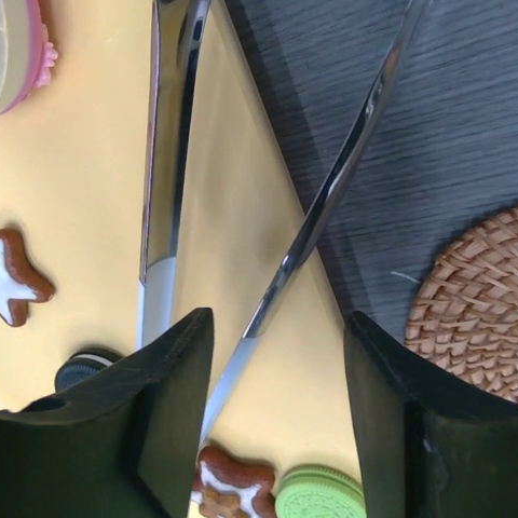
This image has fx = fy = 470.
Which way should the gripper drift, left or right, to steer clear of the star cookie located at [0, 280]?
right

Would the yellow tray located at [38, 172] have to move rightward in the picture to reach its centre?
yes

